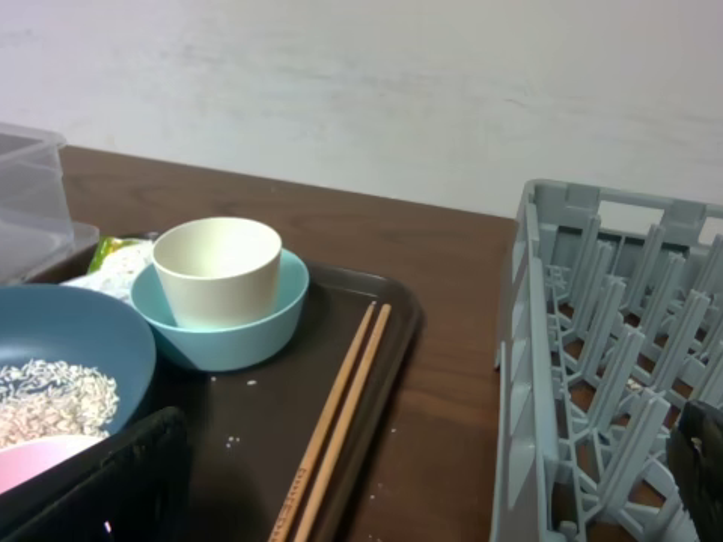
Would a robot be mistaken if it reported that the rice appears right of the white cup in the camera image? yes
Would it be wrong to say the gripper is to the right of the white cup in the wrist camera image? no
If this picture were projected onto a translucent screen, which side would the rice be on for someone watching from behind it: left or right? right
